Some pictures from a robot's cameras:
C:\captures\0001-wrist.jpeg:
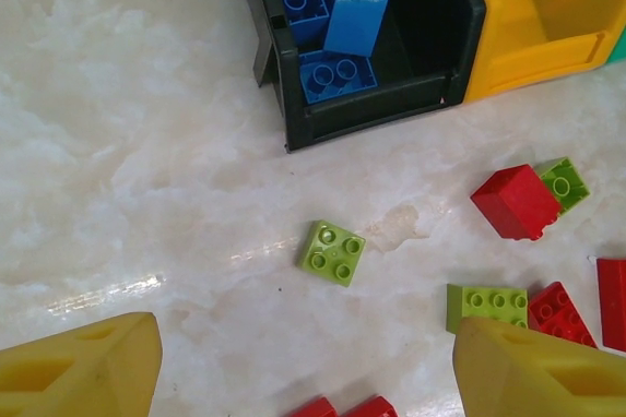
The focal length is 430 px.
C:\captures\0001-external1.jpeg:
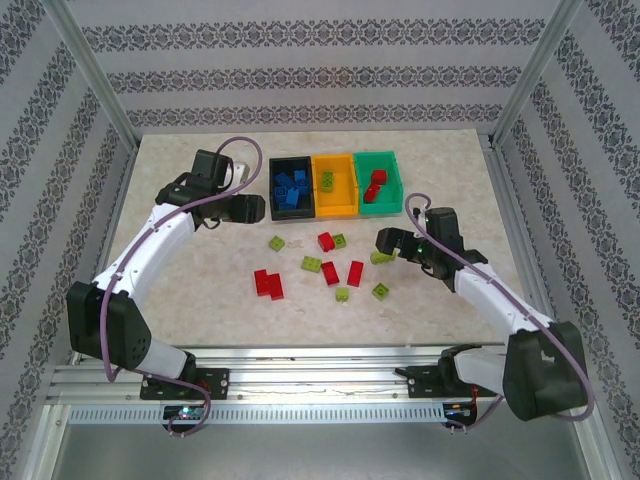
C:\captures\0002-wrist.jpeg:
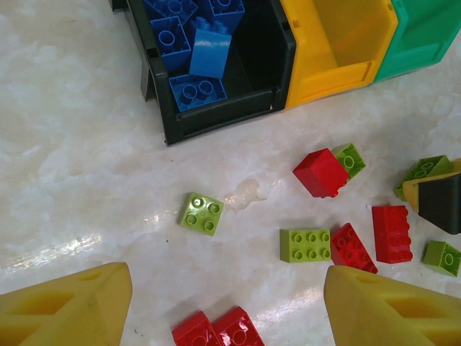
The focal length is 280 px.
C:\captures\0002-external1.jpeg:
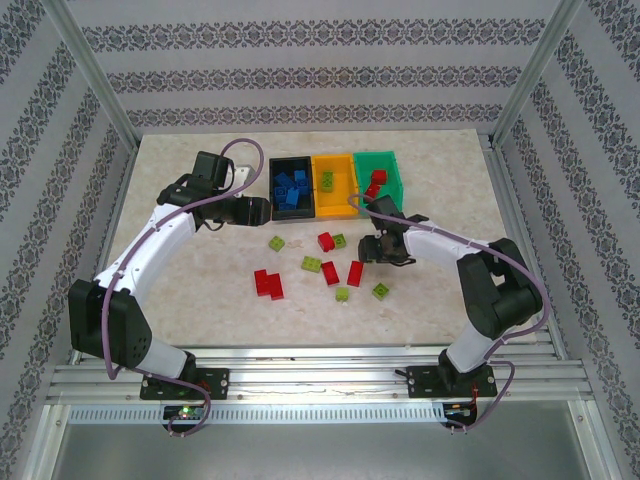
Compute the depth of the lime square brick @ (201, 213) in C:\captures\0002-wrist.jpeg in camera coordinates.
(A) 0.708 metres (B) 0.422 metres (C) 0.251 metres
C
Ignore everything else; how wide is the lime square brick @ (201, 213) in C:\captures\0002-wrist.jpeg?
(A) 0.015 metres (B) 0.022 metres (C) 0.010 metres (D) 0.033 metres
D
